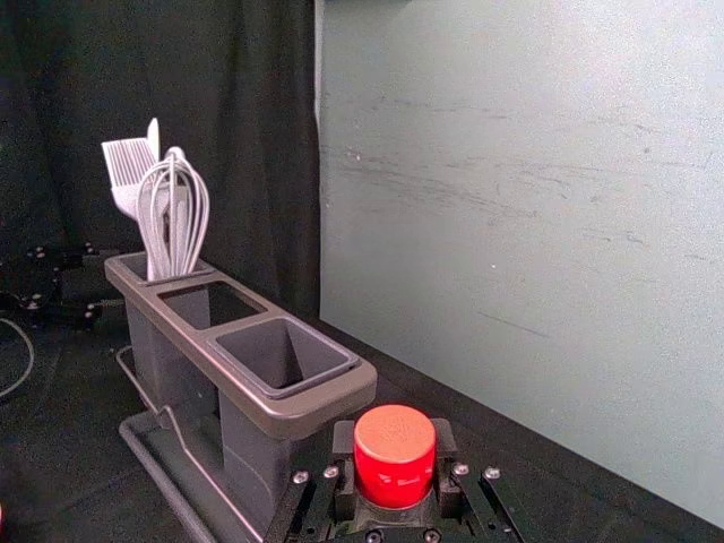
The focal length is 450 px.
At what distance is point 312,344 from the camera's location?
237 millimetres

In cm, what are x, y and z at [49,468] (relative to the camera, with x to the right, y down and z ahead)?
(-24.4, 15.4, 34.5)

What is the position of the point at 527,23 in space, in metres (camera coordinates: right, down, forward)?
(0.235, -0.353, 0.624)

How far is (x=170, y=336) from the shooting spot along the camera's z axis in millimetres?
248

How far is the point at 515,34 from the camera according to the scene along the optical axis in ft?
2.097

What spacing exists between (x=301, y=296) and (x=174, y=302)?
0.770 metres

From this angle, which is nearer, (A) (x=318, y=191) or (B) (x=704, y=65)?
(B) (x=704, y=65)

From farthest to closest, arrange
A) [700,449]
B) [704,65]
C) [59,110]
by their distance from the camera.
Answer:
1. [59,110]
2. [700,449]
3. [704,65]

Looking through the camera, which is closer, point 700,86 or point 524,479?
point 524,479

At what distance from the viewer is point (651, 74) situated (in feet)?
1.779

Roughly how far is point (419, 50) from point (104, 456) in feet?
2.377

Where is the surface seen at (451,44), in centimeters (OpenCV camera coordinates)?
(14.5, -36.5, 70.9)

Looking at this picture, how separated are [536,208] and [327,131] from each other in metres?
0.477

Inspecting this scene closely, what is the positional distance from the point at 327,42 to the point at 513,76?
409 mm

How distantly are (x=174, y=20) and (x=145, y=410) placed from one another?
2.245ft

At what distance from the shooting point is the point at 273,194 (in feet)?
3.198

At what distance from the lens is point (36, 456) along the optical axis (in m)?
0.355

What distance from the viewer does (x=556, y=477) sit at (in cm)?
37.0

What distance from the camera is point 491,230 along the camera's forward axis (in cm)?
73.8

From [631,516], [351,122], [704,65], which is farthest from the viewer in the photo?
[351,122]

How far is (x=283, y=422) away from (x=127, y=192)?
0.211 m

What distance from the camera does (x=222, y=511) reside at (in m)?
0.305
